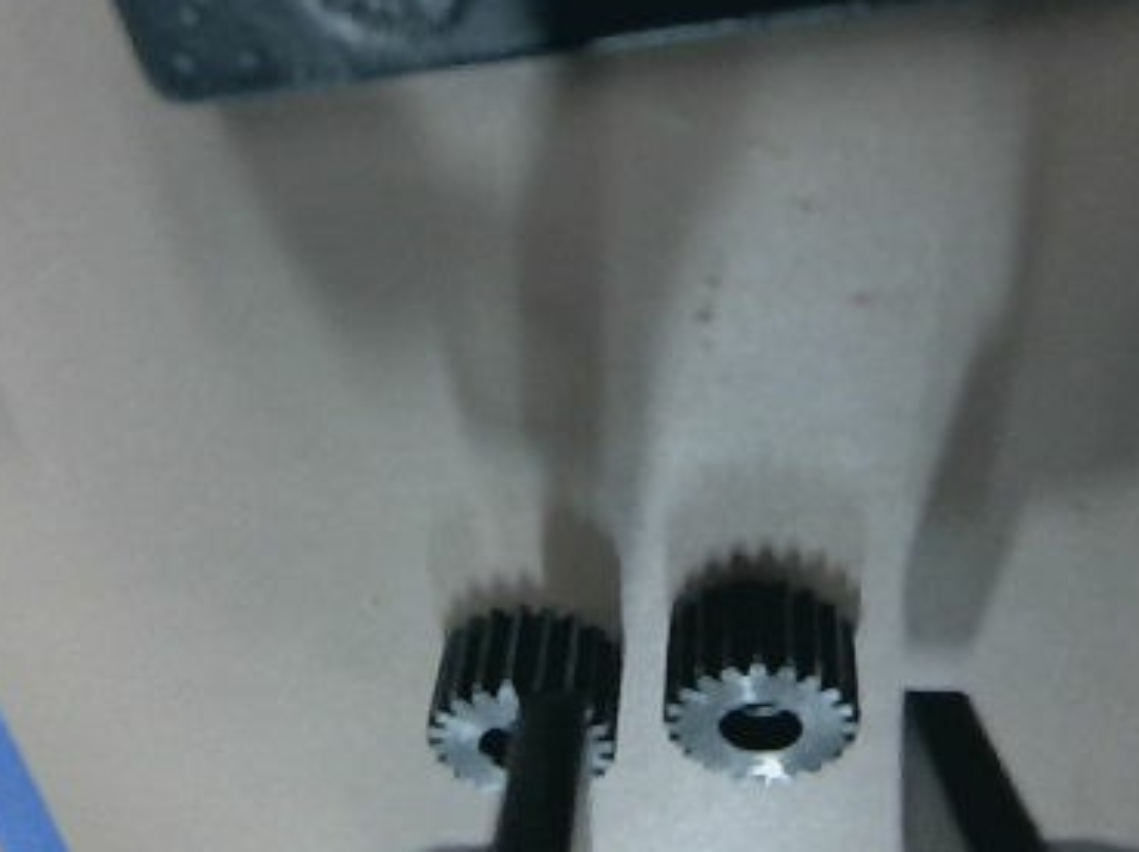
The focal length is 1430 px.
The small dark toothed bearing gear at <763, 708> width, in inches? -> Somewhere near 0.8 inches.
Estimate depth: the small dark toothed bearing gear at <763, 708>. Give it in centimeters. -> Roughly 16.1 centimeters.
